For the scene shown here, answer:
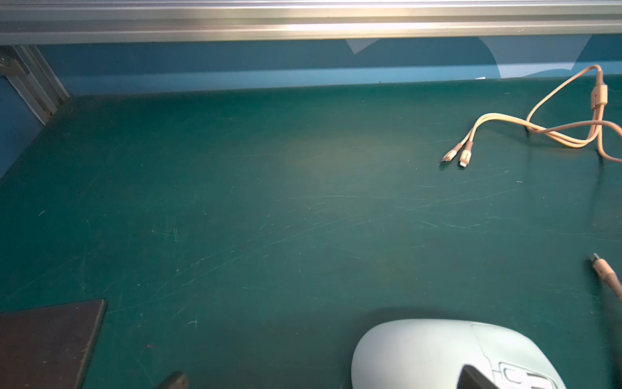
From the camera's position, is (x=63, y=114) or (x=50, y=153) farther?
(x=63, y=114)

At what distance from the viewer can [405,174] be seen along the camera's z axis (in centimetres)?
26.2

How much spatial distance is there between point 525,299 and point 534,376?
0.230ft

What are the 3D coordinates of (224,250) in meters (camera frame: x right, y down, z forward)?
(-0.066, 0.041, 0.206)

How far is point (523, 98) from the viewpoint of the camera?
0.361 m

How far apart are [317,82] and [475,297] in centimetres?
32.2

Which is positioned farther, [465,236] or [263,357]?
[465,236]

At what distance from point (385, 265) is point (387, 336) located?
0.058 m

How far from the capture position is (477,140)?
11.77 inches

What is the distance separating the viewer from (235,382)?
0.146 meters

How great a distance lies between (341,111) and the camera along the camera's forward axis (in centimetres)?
33.7

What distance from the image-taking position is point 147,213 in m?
0.232

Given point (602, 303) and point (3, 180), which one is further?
point (3, 180)

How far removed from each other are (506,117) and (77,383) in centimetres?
43.6

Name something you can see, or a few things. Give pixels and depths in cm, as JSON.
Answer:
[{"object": "pale blue mouse", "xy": [440, 372], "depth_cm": 12.3}]

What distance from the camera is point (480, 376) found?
80mm

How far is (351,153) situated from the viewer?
28.3 centimetres

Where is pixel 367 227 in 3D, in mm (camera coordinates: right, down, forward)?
(47, 27, 220)
